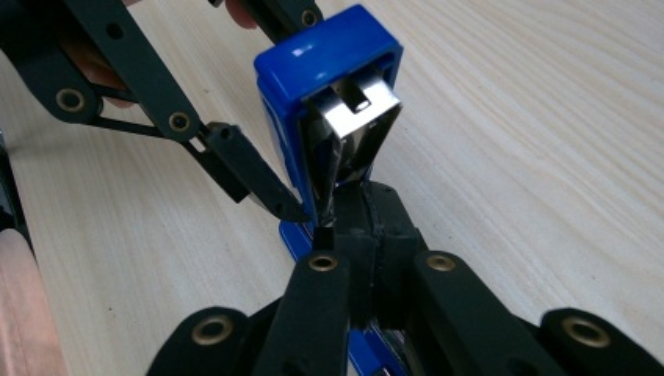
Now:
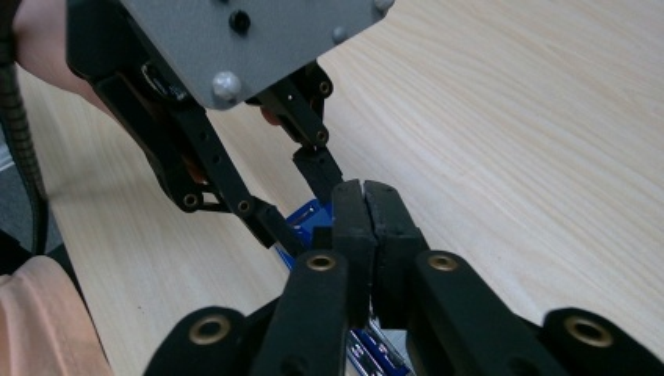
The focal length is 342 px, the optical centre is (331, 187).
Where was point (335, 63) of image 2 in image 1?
[374, 3]
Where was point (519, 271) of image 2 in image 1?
[622, 299]
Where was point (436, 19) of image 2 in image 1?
out of view
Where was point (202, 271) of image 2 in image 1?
[191, 266]
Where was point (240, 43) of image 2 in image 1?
moved
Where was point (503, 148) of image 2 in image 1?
[600, 123]
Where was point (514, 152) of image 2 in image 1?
[616, 130]
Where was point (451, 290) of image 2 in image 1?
on the gripper
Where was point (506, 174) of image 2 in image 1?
[604, 160]
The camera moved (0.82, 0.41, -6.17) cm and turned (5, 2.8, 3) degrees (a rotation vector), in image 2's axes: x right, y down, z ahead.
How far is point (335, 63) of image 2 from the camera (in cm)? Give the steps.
In image 1: (374, 3)
Lens distortion: small
Without the rotation = (374, 3) rotated by (-5, -2.8, -3) degrees = (347, 39)
Disparity in y = 39 − 63 = -24 px
Pixels from centre = 39 − 187 = -148 px
Depth = (focal length × move down − pixels from centre × move ahead) / disparity = (342 × 0.41 − (-148) × (-6.17)) / (-24) = (140.22 − 913.16) / (-24) = -772.94 / (-24) = 32.2 cm
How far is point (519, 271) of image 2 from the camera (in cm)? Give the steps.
In image 1: (622, 299)
Lens distortion: small
Without the rotation = (622, 299) rotated by (-5, -2.8, -3) degrees = (609, 313)
Disparity in x = 609 − 519 = 90 px
Pixels from centre = 609 − 331 = 278 px
Depth = (focal length × move right − pixels from centre × move ahead) / disparity = (342 × 0.82 − 278 × (-6.17)) / 90 = (280.44 − (-1715.26)) / 90 = 1995.7 / 90 = 22.2 cm
